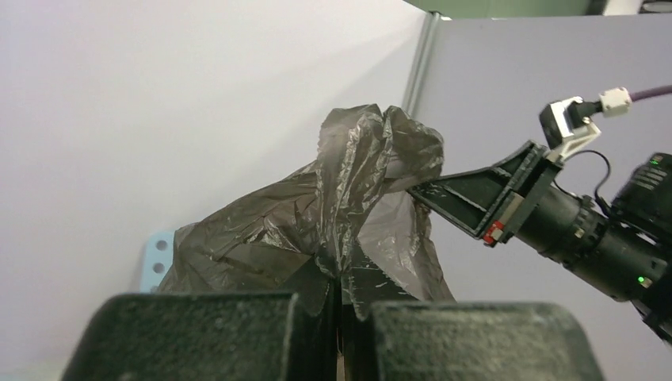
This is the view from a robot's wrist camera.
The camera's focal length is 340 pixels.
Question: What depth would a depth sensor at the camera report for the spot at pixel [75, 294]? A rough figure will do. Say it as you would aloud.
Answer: Sixty centimetres

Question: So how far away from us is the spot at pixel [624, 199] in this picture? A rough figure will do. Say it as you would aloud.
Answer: Twenty-eight centimetres

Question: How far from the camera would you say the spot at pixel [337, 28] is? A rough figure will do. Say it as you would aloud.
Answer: Seventy-nine centimetres

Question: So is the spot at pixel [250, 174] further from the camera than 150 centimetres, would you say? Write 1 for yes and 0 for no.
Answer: 0

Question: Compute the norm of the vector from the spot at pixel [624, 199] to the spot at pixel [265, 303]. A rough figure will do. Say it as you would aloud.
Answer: Thirty-four centimetres

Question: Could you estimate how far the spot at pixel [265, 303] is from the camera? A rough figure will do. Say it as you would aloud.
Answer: Three centimetres

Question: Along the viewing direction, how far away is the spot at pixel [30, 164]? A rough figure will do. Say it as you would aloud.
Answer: Fifty centimetres

